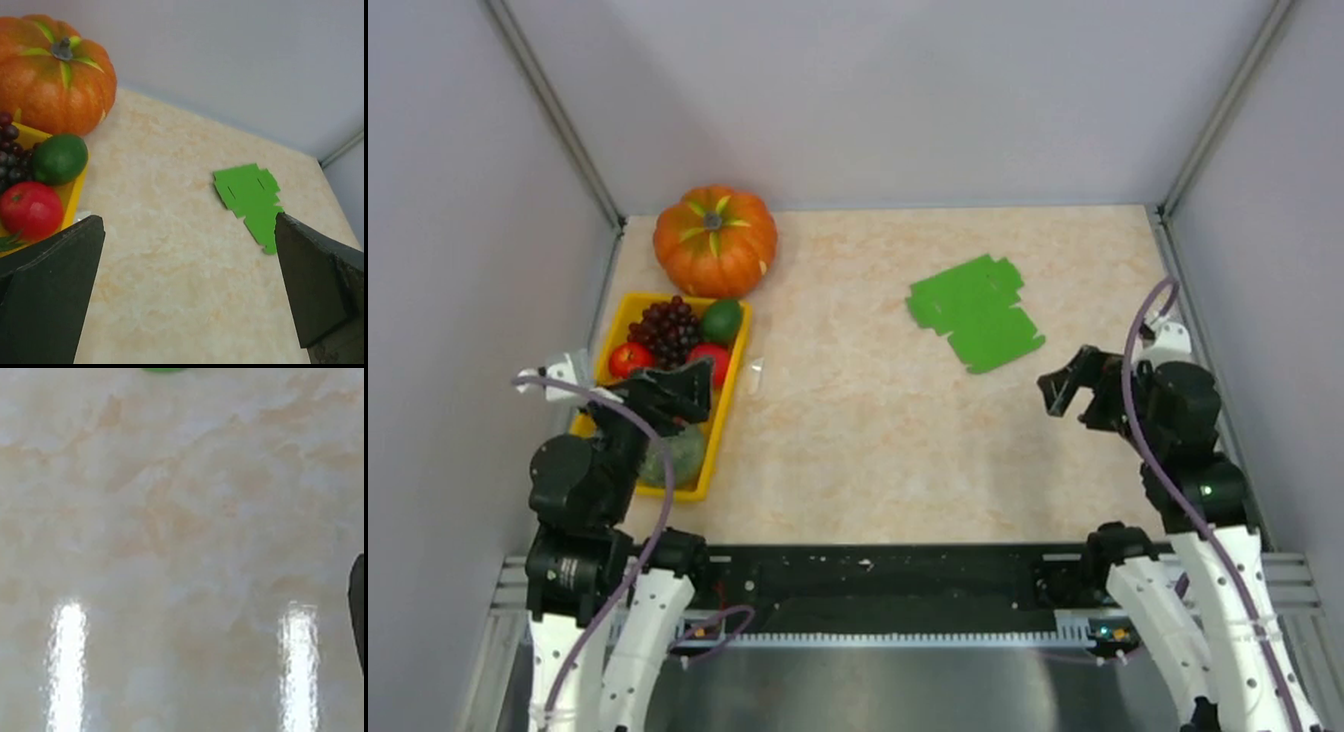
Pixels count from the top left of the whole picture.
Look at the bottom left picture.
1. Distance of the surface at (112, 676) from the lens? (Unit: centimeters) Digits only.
38.0
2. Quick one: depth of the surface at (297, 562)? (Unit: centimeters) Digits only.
35.0
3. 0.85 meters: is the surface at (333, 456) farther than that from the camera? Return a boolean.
False
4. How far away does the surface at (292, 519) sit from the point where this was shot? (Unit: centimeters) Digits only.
35.3
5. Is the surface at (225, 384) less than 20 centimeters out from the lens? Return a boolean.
False
